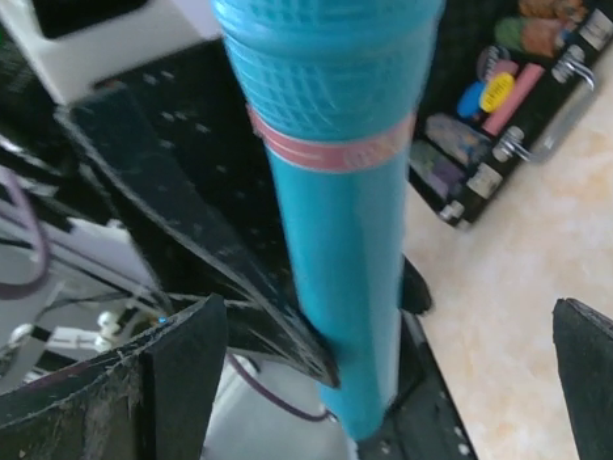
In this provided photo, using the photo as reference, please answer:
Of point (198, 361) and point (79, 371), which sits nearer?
point (79, 371)

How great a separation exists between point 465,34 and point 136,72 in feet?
2.024

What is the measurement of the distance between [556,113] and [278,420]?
0.521m

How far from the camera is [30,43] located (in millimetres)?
207

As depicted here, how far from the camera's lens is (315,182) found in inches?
5.19

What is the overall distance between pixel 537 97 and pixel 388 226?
0.453m

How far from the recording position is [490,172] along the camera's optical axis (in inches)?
21.62

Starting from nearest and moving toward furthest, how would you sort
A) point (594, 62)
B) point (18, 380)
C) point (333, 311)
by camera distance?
point (333, 311), point (594, 62), point (18, 380)

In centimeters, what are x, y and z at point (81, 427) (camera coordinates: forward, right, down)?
(8.7, -3.2, 2.8)

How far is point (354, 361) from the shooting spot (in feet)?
0.608

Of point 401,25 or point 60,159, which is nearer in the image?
point 401,25

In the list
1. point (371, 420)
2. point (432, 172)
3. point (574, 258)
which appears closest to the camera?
point (371, 420)

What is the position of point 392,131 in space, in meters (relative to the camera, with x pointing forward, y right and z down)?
(0.122, 0.019, -0.021)

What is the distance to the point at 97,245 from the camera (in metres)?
0.883

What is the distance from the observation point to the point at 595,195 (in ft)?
1.416

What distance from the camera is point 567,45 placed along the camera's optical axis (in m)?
0.512

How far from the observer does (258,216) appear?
231 millimetres

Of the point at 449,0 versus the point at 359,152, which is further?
the point at 449,0

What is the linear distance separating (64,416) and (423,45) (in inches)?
3.39

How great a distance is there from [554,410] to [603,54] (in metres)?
0.362

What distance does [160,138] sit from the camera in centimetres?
21.5

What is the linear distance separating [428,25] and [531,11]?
0.624 meters

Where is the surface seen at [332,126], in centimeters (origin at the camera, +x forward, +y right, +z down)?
(11.7, 0.6, -2.1)
